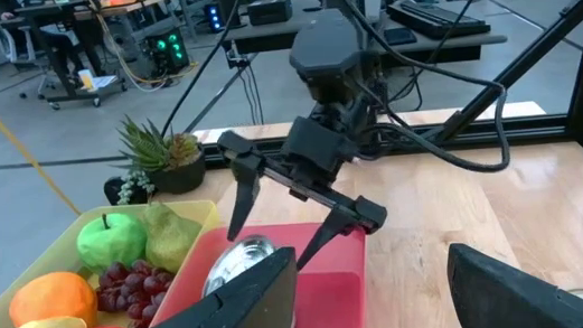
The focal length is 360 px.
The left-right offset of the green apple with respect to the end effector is 0.27 m to the left.
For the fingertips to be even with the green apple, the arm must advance 0.28 m.
